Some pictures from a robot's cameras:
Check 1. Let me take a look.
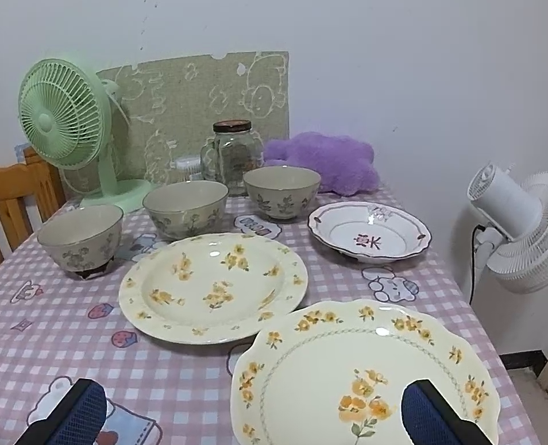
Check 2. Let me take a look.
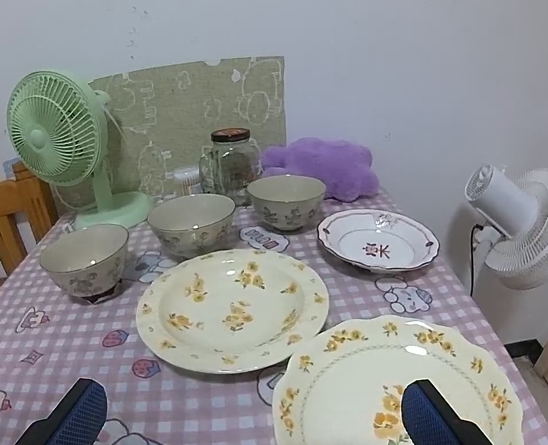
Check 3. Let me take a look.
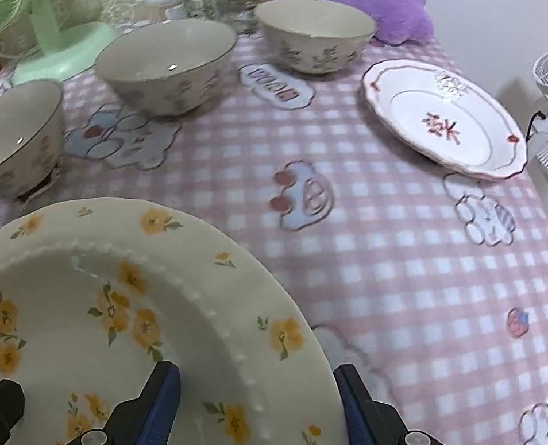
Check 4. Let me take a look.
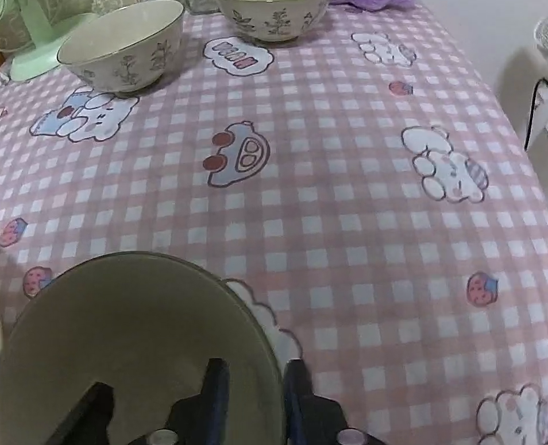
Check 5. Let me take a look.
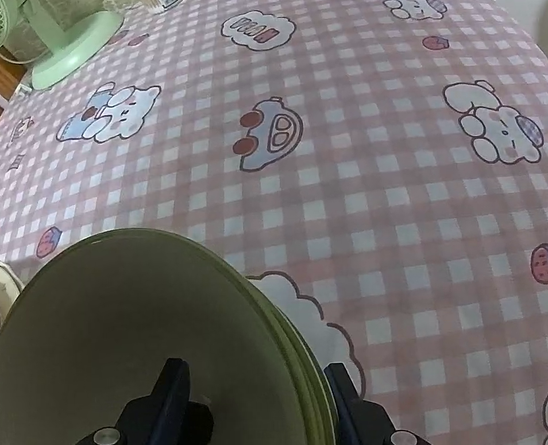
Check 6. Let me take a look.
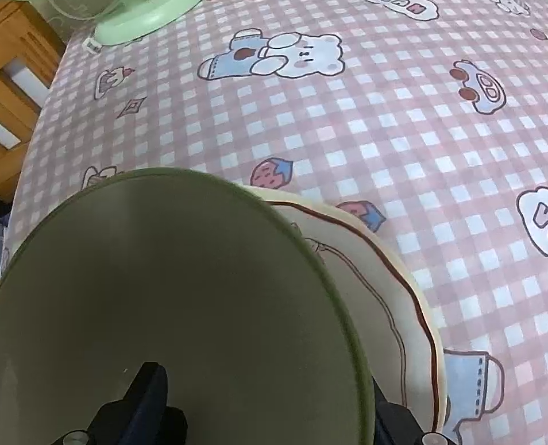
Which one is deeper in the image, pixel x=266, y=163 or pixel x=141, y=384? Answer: pixel x=266, y=163
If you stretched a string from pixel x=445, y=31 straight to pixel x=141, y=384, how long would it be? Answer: 38 cm
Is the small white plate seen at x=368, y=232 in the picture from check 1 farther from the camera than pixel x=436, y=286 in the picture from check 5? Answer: yes
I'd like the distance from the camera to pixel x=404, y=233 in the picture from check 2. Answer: 53 cm
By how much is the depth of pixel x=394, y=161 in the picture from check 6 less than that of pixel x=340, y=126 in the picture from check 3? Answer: 9 cm
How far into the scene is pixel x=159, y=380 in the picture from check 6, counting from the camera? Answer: 9 cm
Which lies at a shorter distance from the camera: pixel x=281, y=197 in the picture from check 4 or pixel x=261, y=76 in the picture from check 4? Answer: pixel x=281, y=197 in the picture from check 4
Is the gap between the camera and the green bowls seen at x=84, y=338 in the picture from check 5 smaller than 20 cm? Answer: yes
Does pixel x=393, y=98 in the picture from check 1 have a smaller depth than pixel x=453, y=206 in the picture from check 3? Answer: no
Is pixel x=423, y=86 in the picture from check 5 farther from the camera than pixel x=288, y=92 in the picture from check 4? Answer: no
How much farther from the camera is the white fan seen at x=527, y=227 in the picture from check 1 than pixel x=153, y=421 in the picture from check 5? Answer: 53 cm
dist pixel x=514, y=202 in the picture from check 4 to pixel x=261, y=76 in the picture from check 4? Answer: 25 cm
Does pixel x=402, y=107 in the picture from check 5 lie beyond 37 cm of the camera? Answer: no
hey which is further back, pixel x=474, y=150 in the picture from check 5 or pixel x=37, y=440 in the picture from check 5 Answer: pixel x=474, y=150 in the picture from check 5
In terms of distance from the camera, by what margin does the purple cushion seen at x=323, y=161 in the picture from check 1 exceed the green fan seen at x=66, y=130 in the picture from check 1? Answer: 16 cm
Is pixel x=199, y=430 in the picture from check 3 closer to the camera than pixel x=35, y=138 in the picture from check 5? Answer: yes
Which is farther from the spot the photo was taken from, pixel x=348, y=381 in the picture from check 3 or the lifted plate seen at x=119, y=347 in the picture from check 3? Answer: the lifted plate seen at x=119, y=347 in the picture from check 3
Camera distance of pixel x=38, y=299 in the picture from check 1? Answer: 39 cm
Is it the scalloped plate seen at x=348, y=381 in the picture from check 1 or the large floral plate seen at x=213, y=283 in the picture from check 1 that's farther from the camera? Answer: the large floral plate
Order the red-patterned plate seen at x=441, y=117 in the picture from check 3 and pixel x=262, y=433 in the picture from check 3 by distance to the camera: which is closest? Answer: pixel x=262, y=433 in the picture from check 3
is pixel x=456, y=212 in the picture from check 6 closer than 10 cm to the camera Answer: no
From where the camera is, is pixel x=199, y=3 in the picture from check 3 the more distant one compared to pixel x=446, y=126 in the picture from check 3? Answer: yes
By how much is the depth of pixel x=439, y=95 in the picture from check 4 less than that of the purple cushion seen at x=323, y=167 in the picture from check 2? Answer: 37 cm
